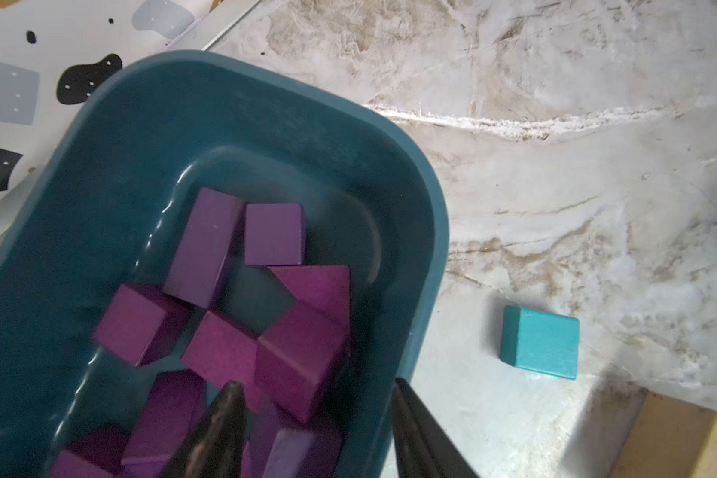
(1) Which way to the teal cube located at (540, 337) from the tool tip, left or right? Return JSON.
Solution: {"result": "right"}
